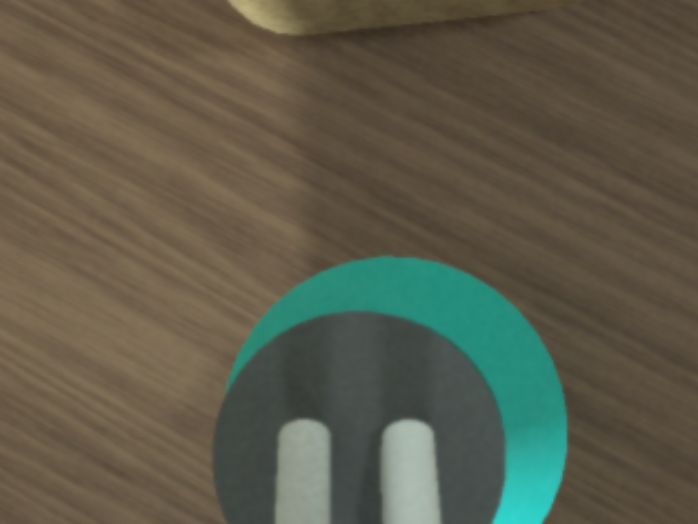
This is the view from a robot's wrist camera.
1. The bottle at (383, 387) — depth, in centimeters? Tell me briefly.
Approximately 12.7cm.
2. Depth estimate for the surface at (136, 431), please. I need it in centimeters. Tell me briefly.
That's 26.6cm.
3. In three-dimensional space, how far apart are the bottle at (383, 387) and the surface at (125, 176), in centimeters? Tell me briefly.
roughly 15.5cm
4. How far is the surface at (45, 154) away from the surface at (136, 431), in centimeters? Tell me briefly.
They're about 6.3cm apart.
5. Give the depth of the surface at (125, 176) relative to the camera. I need it in centimeters. Tell me briefly.
The depth is 27.0cm.
6. Depth estimate for the surface at (45, 154), please. I need it in centimeters. Tell me briefly.
Close to 27.2cm.
7. Estimate the distance from the camera to the surface at (247, 134). I need it in centimeters. Tell me briefly.
26.7cm, roughly.
